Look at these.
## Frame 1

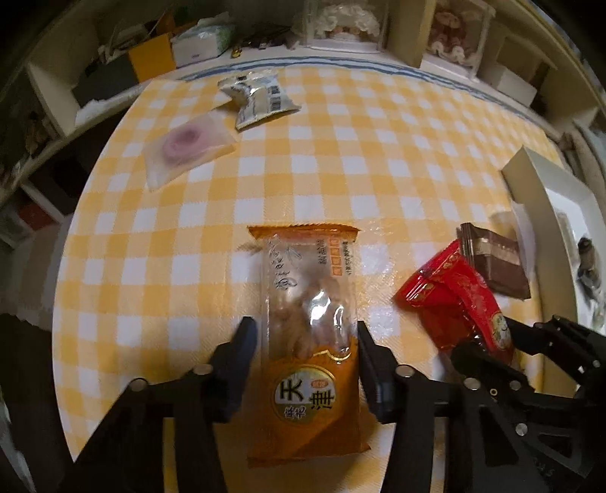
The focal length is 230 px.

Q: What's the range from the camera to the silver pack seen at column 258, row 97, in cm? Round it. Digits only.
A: 18
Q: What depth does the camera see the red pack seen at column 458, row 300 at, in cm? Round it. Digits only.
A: 12
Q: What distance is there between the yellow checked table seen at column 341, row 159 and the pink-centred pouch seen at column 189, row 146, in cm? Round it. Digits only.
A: 12
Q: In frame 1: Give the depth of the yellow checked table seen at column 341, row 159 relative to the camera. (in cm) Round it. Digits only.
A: 17
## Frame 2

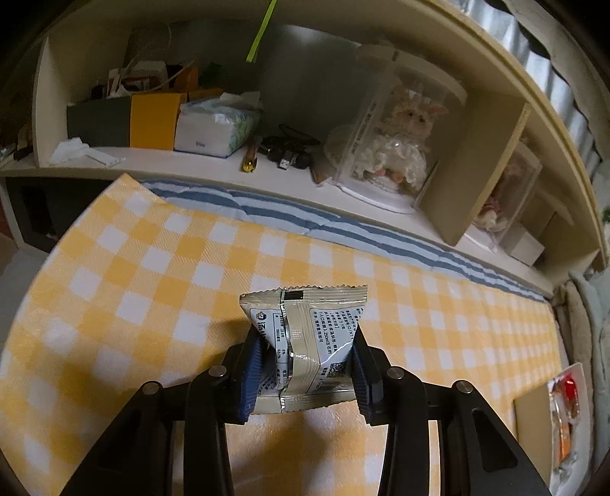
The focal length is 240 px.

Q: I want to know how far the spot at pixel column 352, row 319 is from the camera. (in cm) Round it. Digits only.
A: 10
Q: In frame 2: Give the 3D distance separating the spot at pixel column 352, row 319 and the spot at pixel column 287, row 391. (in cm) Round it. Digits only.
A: 4
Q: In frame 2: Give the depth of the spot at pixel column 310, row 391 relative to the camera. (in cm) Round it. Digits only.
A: 9
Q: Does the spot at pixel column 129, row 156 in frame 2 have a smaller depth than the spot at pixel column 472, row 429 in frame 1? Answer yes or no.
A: No.
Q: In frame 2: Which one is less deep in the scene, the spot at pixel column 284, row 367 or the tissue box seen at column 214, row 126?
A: spot at pixel column 284, row 367
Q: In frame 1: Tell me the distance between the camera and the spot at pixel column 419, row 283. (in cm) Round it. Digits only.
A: 14
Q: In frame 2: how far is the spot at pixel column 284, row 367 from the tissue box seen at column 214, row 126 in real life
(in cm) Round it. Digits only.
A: 28
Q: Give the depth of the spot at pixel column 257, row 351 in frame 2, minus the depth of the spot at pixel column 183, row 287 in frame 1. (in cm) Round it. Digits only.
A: -4
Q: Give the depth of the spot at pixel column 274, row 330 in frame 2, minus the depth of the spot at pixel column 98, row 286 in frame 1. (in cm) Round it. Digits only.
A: -3
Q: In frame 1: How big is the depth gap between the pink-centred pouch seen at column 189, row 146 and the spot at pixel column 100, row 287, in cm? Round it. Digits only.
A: 4
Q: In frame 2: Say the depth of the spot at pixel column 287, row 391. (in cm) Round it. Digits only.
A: 9
